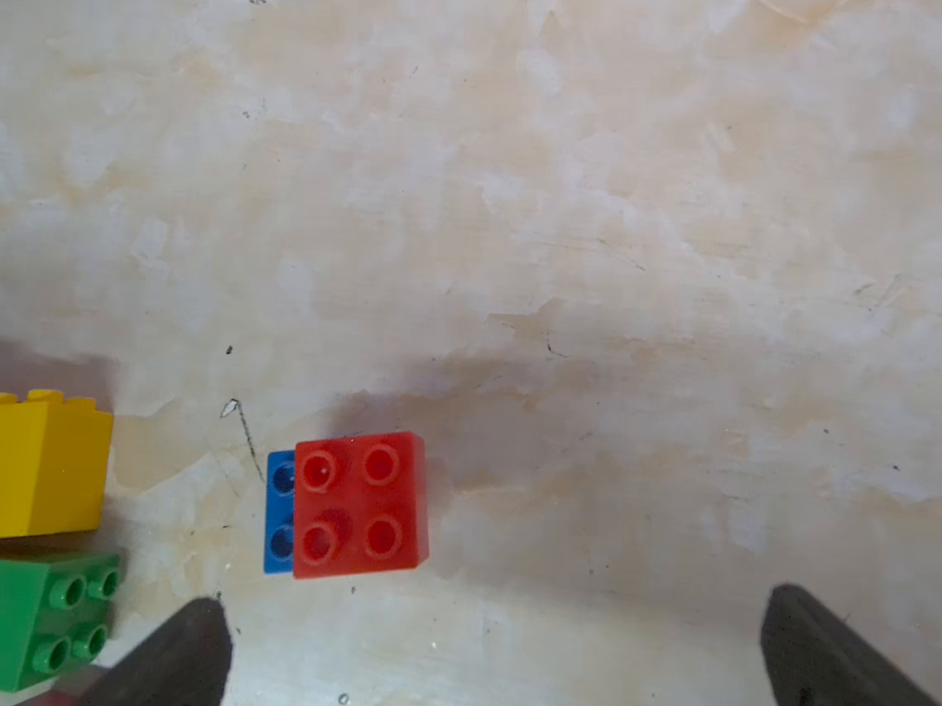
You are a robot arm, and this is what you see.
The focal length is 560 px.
Input: the red square @ (358, 502) how wide
Output: roughly 34 millimeters
Input: Depth of the green brick @ (4, 623) from the viewer?
Output: roughly 163 millimeters
Input: Looking at this photo, what's the depth of the red square @ (358, 502)?
Output: roughly 144 millimeters
Input: What's the depth of the blue brick @ (279, 512) in this frame?
Output: roughly 162 millimeters
Input: what depth is the yellow brick @ (17, 466) at
Output: roughly 176 millimeters
